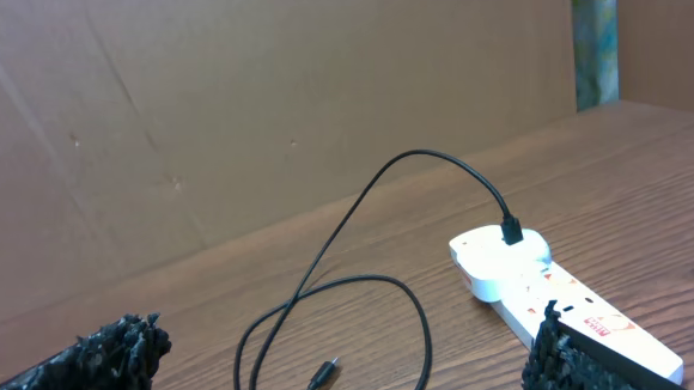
**How far is the spot at (x=616, y=294) from me, looking through this camera?**
Roughly 31 cm

**Along the viewing direction, how far away is the socket at (x=567, y=305)?**
Roughly 28 cm

**Could you estimate how much farther the spot at (x=454, y=127) is from the camera than the spot at (x=651, y=257)?**
Roughly 31 cm

**Say the depth of the spot at (x=562, y=232).**
Roughly 40 cm

